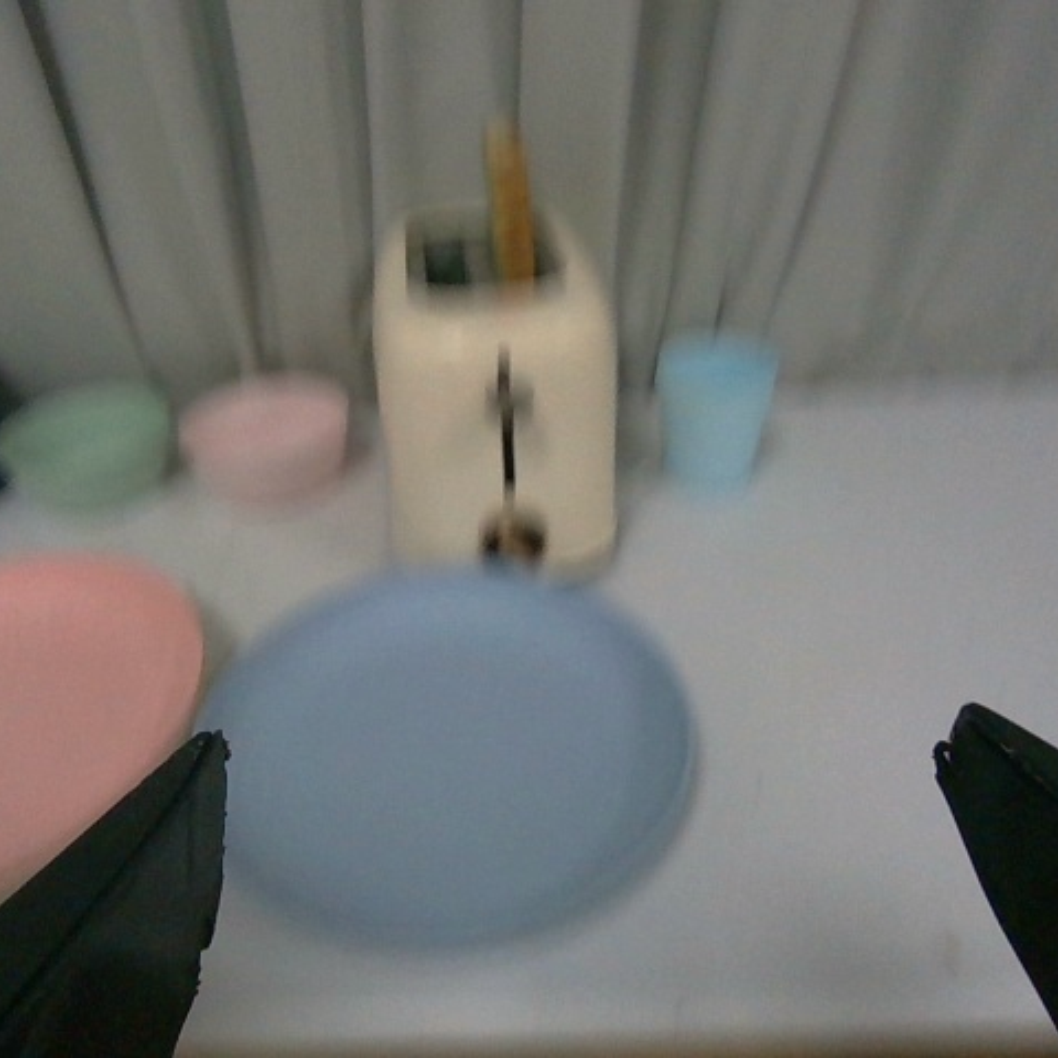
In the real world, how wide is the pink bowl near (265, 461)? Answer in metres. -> 0.12 m
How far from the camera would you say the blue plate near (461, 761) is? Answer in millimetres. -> 407 mm
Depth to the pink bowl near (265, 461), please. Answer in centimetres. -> 57 cm
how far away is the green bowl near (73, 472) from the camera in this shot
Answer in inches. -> 23 in
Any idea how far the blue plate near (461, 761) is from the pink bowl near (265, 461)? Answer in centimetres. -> 26 cm
